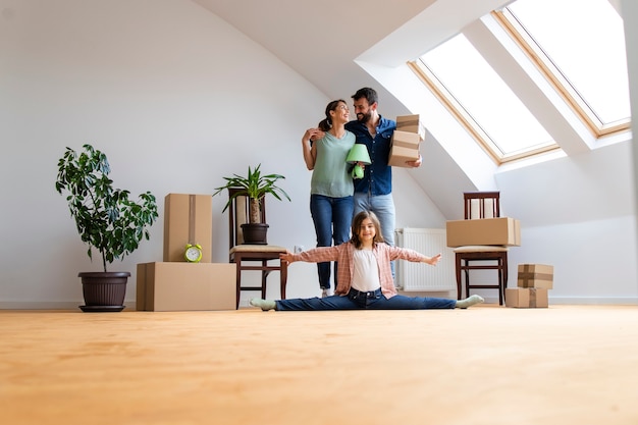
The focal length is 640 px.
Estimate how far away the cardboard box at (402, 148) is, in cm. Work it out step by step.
Edges: (404, 131), (404, 167)
True size ≈ 22.2 cm
Size in the image = 167 - 131 = 36 px
Depth = focal length · true size / size in the image = 640 · 22.2 / 36 = 394.7 cm
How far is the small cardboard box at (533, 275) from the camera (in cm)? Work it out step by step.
Edges: (517, 276), (553, 276)
True size ≈ 22.8 cm
Size in the image = 553 - 517 = 36 px
Depth = focal length · true size / size in the image = 640 · 22.8 / 36 = 405.3 cm
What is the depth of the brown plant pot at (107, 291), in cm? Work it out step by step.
Edges: (78, 275), (130, 275)
True size ≈ 33.2 cm
Size in the image = 130 - 78 = 52 px
Depth = focal length · true size / size in the image = 640 · 33.2 / 52 = 408.6 cm
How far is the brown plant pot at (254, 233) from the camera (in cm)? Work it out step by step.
Edges: (241, 226), (269, 226)
True size ≈ 19.4 cm
Size in the image = 269 - 241 = 28 px
Depth = focal length · true size / size in the image = 640 · 19.4 / 28 = 443.4 cm
